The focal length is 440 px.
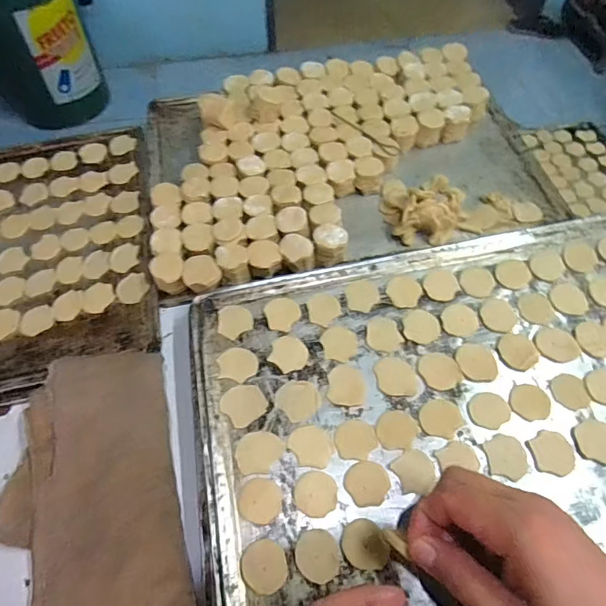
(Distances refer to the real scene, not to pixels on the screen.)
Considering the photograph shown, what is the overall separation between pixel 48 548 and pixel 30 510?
0.033 m

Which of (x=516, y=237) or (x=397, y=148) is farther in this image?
(x=397, y=148)

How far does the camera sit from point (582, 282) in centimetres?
40.3

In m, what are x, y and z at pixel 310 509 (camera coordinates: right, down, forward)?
(0.005, 0.145, 0.311)

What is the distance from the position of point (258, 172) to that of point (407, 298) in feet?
0.728

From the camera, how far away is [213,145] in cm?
51.7

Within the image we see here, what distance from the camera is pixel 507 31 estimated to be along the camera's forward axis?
2051mm

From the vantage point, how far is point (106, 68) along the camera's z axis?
6.308ft

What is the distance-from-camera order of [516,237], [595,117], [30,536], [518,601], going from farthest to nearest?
1. [595,117]
2. [516,237]
3. [30,536]
4. [518,601]

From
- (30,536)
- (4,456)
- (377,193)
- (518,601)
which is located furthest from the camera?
(377,193)

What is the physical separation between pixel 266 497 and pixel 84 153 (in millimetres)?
465

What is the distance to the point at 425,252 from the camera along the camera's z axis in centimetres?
42.1

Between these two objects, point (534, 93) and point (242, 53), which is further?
point (242, 53)

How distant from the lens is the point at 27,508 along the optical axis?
0.332 m

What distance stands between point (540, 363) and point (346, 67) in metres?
0.442

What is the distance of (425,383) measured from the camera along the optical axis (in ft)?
1.180

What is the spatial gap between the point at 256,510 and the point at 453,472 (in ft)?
0.449

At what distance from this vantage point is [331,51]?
6.939 feet

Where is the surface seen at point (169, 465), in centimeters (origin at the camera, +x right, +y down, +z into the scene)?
(-10.5, 12.7, 34.8)

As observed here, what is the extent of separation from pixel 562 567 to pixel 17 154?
2.152 ft

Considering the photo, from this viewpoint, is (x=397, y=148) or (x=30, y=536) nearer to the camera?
(x=30, y=536)

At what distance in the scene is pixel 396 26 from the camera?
2056 mm

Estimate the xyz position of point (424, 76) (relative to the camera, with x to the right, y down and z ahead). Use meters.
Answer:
(0.155, -0.290, 0.567)
